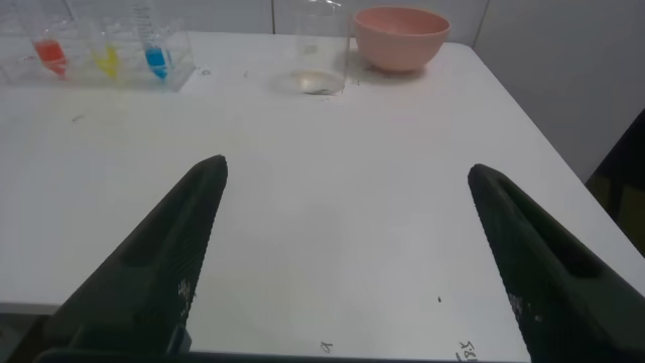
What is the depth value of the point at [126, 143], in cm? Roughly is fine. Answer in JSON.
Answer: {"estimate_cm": 37}
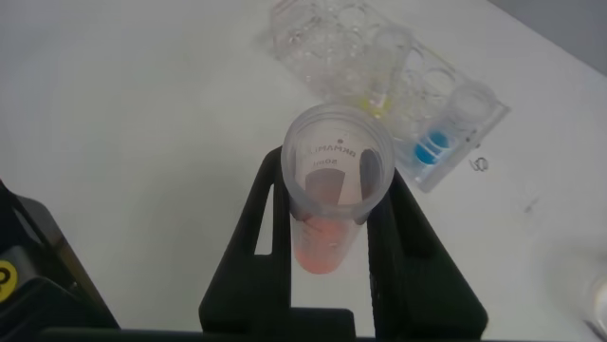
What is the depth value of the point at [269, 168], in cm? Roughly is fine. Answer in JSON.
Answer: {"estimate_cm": 11}
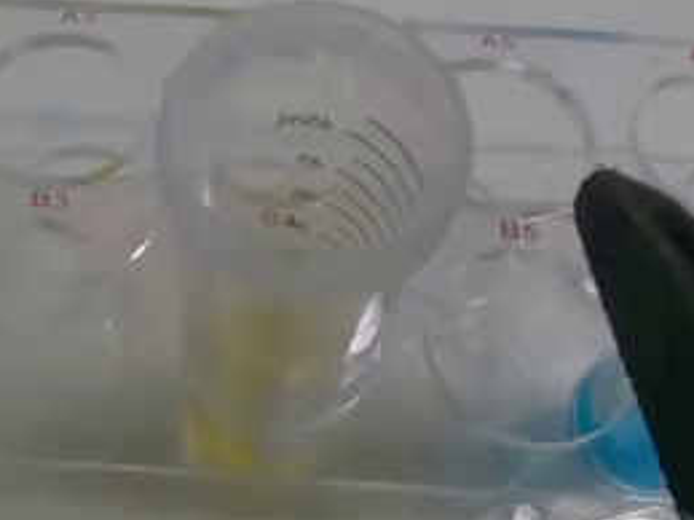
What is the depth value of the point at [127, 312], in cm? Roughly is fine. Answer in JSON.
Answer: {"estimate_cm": 19}
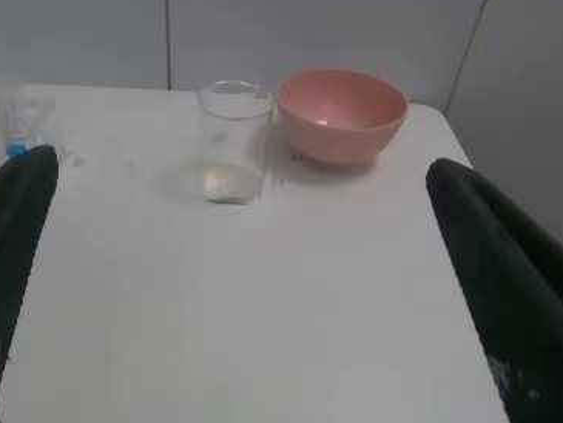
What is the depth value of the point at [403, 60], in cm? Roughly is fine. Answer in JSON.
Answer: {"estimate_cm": 70}
